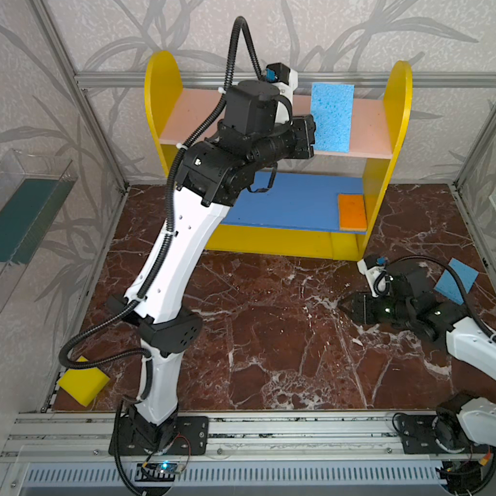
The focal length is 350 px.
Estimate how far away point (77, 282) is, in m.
1.018
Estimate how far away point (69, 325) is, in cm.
96.1
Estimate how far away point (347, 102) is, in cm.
64.3
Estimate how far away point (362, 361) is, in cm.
85.6
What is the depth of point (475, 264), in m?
1.034
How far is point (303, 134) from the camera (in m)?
0.555
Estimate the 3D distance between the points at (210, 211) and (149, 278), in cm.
12.1
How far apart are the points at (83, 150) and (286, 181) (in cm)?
77.2
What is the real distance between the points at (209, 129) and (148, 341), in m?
0.291
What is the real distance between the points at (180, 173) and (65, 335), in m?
0.756
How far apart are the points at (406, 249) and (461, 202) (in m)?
0.339
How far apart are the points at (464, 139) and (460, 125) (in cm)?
6.3
